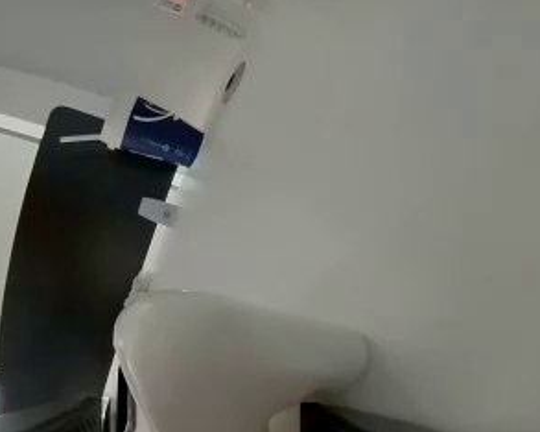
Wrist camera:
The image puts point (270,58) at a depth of 12.0 inches.
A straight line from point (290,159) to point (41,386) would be 24.0 inches long.
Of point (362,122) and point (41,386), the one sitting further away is point (41,386).
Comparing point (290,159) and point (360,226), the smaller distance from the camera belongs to point (360,226).
